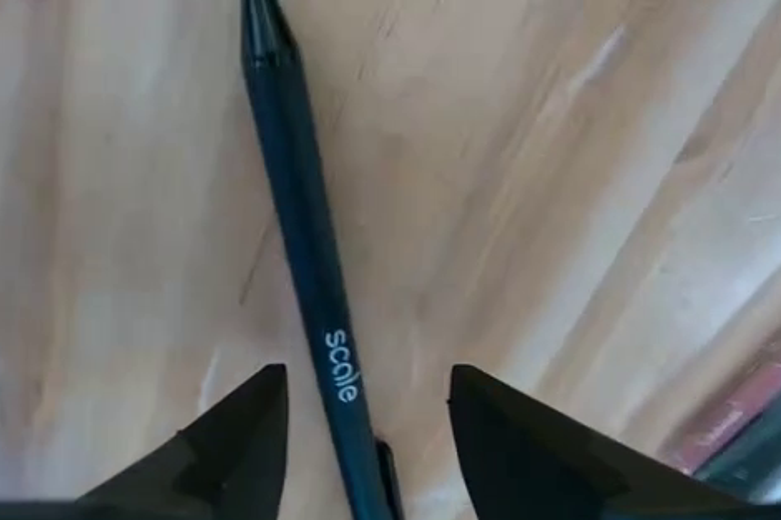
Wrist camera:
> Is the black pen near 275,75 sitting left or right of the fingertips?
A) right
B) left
B
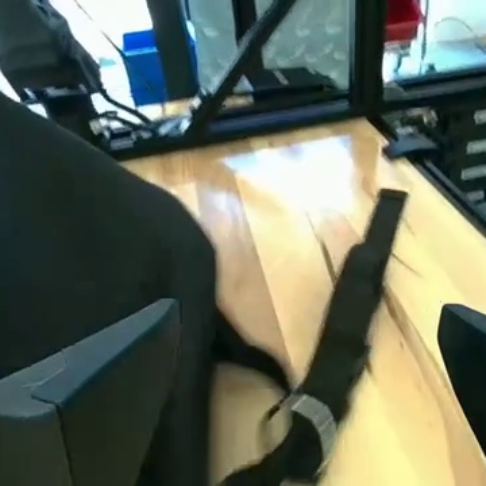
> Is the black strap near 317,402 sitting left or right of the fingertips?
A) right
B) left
A
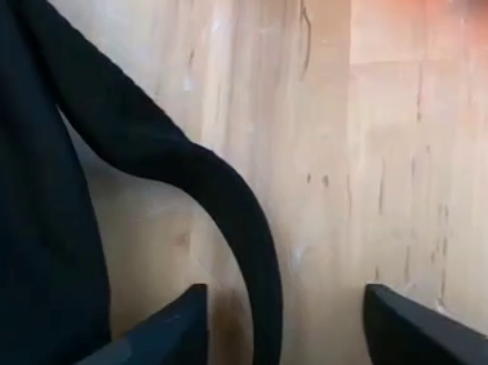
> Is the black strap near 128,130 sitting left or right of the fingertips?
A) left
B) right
A
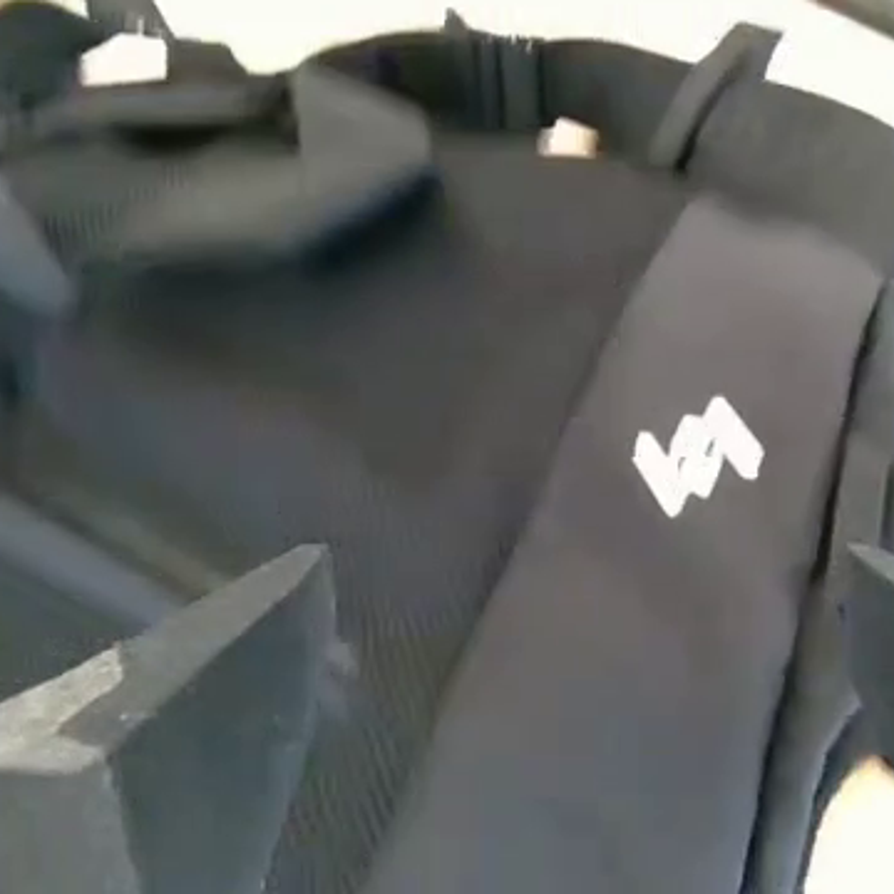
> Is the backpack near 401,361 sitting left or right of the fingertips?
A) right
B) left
B
